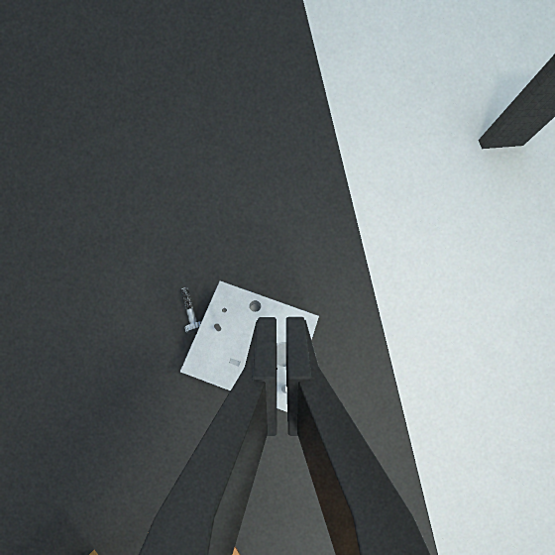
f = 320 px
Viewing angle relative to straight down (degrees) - 19°
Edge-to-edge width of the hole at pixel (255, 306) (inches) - 0.5 in
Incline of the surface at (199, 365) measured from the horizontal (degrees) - 0°
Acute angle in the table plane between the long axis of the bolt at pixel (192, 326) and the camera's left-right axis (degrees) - 71°
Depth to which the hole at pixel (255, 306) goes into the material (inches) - 0.7 in
